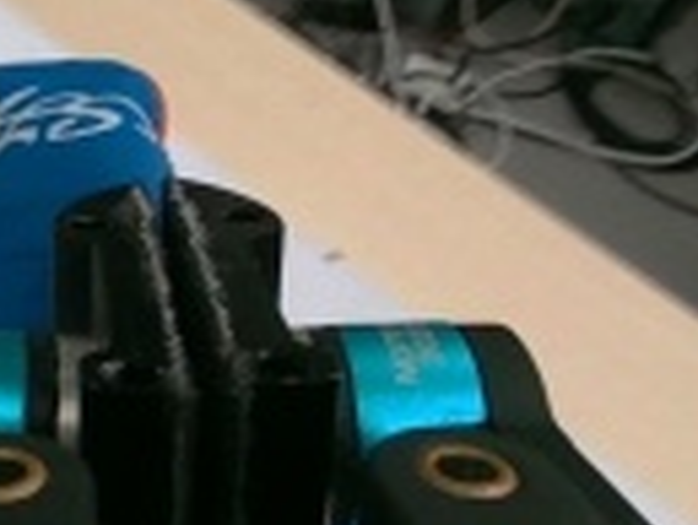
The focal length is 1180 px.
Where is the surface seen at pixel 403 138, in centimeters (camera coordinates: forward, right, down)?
(34.1, 1.3, -3.5)

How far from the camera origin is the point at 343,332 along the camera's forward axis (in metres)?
0.094

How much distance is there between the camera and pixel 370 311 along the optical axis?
277 millimetres

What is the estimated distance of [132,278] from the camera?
101 millimetres

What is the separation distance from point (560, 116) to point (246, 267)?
1451 millimetres

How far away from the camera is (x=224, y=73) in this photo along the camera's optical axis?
0.334 metres

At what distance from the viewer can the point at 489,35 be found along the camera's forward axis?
1578 mm

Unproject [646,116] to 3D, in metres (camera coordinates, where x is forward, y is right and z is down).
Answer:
(1.572, 0.346, -0.179)

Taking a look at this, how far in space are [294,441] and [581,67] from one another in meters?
1.565

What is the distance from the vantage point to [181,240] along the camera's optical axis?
114mm

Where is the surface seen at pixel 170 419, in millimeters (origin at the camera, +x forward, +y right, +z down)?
(85, -13, 11)

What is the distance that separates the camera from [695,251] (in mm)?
1429

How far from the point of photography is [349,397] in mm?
90

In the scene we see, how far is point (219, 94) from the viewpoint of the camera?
1.069ft

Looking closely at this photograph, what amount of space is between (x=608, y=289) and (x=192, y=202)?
21.3cm
